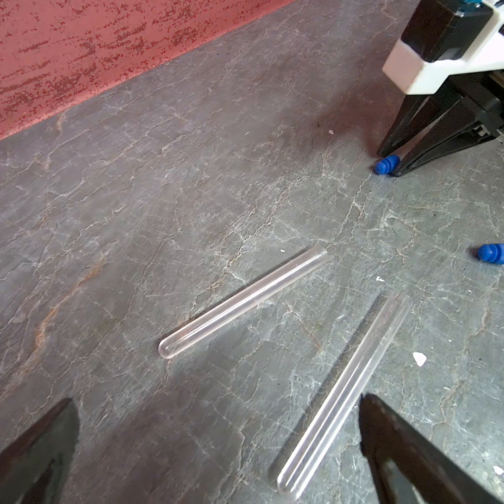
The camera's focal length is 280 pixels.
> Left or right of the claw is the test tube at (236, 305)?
right
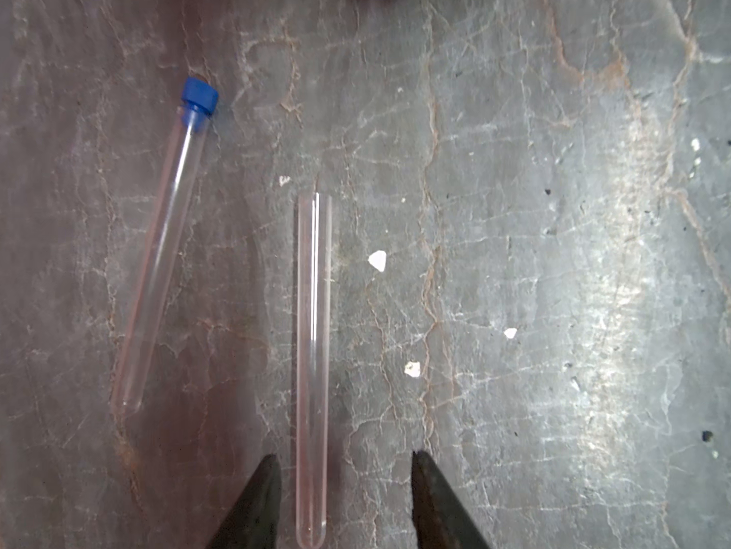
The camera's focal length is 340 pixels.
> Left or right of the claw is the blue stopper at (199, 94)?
left
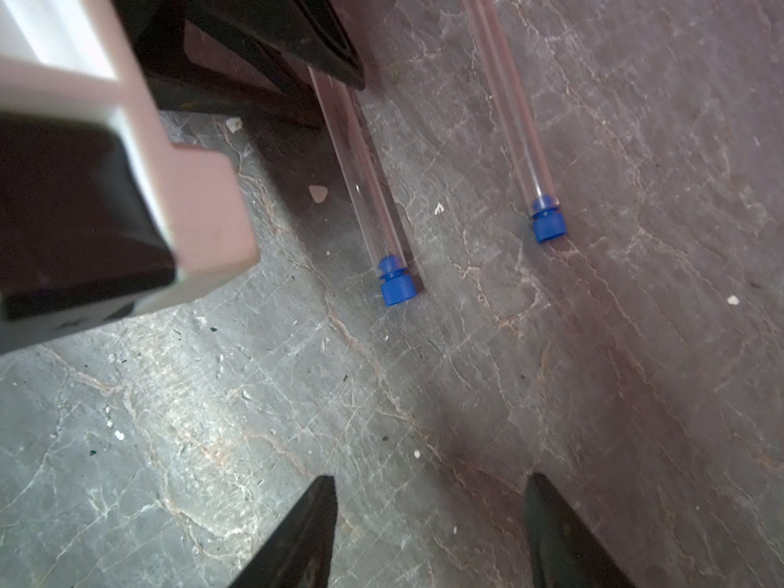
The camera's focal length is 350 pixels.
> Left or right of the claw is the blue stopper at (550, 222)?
right
